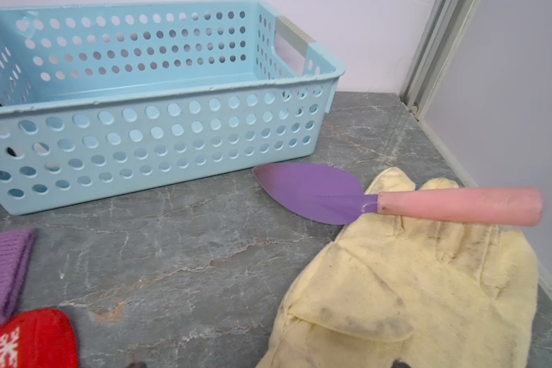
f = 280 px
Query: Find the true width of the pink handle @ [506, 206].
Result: 2.3 cm
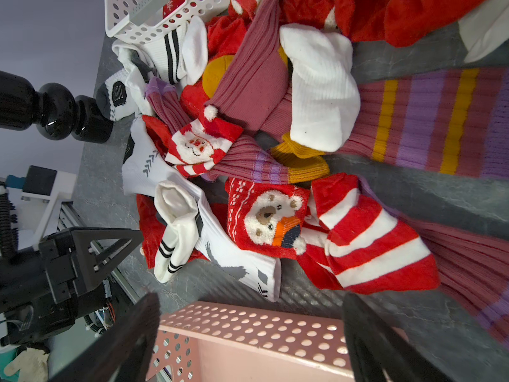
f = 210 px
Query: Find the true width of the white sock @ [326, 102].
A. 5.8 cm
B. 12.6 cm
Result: A
